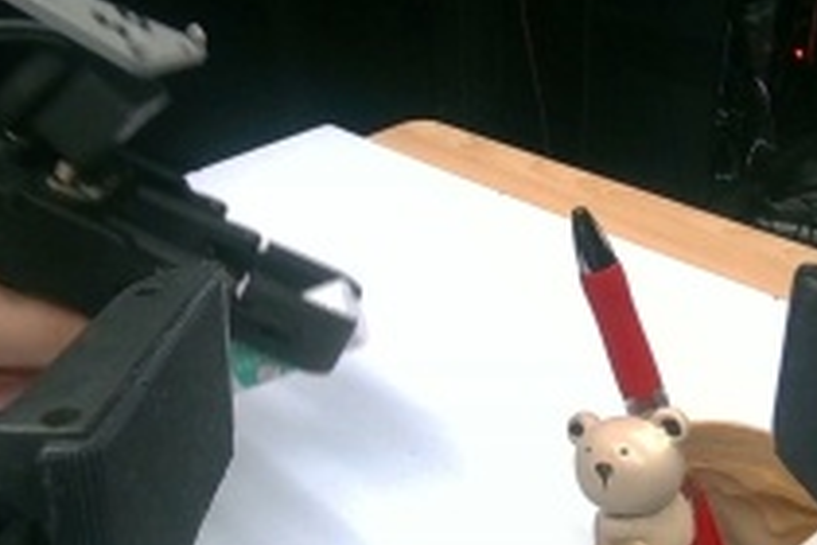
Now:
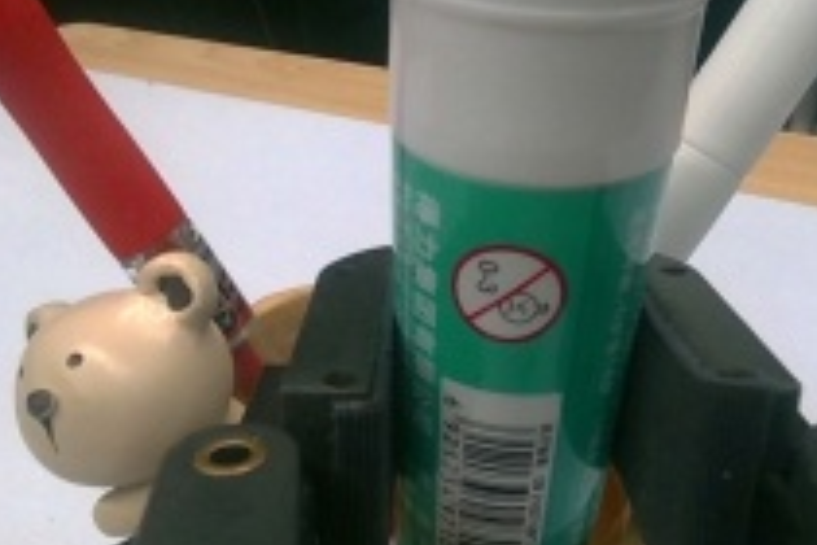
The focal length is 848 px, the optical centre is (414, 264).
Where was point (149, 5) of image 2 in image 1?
[442, 78]
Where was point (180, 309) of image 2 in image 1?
[673, 436]
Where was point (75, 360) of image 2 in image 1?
[624, 451]
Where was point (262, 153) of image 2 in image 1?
hidden
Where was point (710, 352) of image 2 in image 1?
on the gripper
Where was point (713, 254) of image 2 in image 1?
out of view
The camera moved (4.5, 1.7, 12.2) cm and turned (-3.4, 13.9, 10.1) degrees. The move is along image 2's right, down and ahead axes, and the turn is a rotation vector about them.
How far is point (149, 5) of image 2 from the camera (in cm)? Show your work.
In image 1: (442, 78)
Lens distortion: small
With the camera's turn undone = (442, 78) rotated by (3.4, -13.9, -10.1) degrees = (194, 35)
Parallax in x = 194 − 149 = 45 px
Pixels from centre = 194 − 414 = -220 px
Depth = (focal length × move right − pixels from centre × move ahead) / parallax = (848 × 4.5 − (-220) × 12.2) / 45 = (3816 − (-2684)) / 45 = 6500 / 45 = 144.4 cm
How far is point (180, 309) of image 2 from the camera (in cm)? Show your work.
In image 1: (673, 436)
Lens distortion: small
With the camera's turn undone = (673, 436) rotated by (3.4, -13.9, -10.1) degrees = (479, 350)
Parallax in x = 479 − 180 = 299 px
Pixels from centre = 479 − 414 = 65 px
Depth = (focal length × move right − pixels from centre × move ahead) / parallax = (848 × 4.5 − 65 × 12.2) / 299 = (3816 − 793) / 299 = 3023 / 299 = 10.1 cm
